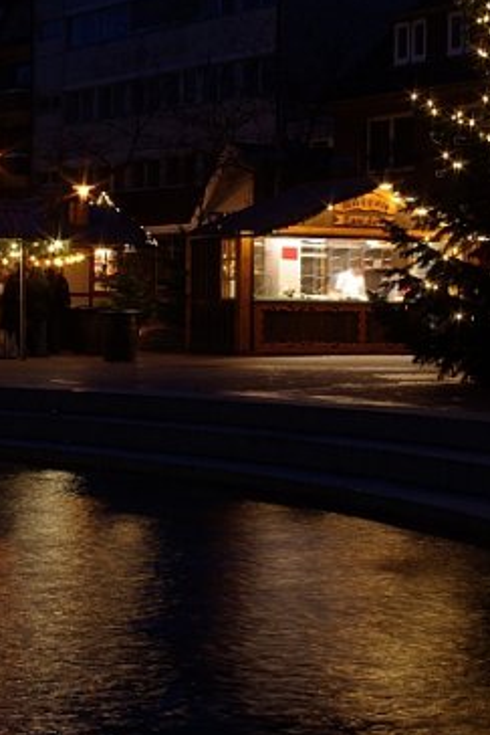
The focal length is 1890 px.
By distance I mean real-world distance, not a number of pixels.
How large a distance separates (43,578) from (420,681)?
3.25 meters

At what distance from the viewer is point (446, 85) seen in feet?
160

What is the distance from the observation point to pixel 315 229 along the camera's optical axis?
117ft

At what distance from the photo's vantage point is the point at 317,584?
1007cm

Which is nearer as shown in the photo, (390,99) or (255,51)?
(390,99)

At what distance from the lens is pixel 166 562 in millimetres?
10828

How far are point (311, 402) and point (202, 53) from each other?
46422 mm

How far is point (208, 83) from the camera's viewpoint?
2514 inches

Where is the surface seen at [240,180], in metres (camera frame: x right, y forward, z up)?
(-0.09, 44.07, 4.36)

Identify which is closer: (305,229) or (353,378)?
(353,378)

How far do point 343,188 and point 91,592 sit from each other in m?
26.9

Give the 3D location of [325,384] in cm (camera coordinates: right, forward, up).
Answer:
(103, 2416, -22)

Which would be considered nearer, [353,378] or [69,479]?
[69,479]

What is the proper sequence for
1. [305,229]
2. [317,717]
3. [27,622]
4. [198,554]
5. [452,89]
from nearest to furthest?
[317,717] → [27,622] → [198,554] → [305,229] → [452,89]

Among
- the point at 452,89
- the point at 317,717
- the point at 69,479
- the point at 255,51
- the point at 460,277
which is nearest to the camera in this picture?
the point at 317,717

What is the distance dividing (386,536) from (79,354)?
2371cm

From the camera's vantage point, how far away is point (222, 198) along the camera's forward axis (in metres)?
44.1

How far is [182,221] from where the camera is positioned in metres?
58.4

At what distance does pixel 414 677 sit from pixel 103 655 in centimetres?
135

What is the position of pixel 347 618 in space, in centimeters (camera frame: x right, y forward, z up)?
(49, 896, -119)

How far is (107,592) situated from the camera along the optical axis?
9.67m

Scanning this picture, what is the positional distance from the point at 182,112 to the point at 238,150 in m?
21.3

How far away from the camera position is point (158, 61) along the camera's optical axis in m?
67.1
